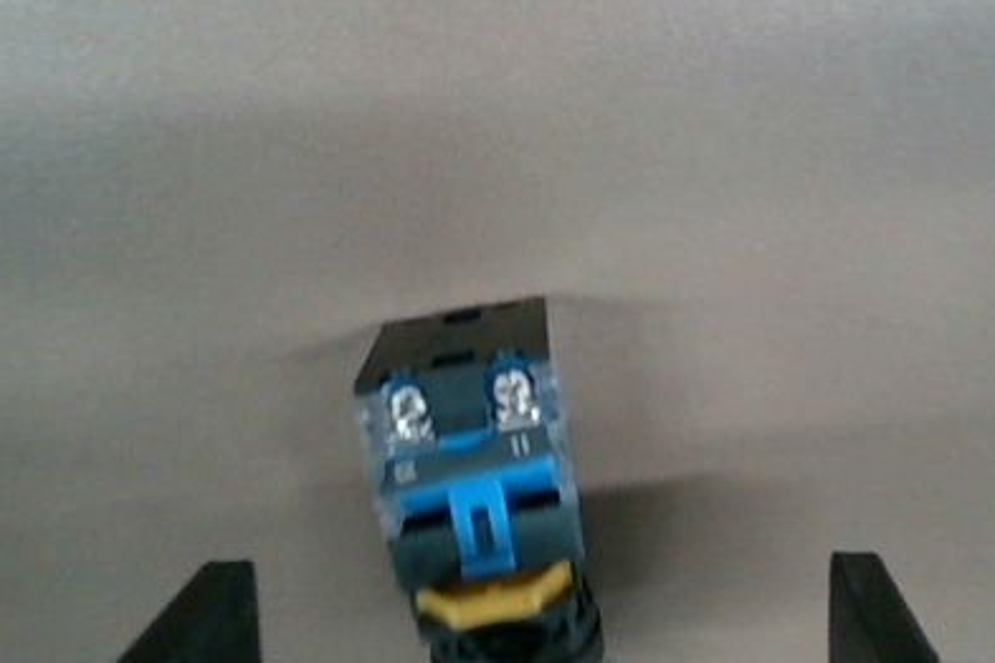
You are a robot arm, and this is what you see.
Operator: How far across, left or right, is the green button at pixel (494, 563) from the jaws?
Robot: 8 mm left, more or less.
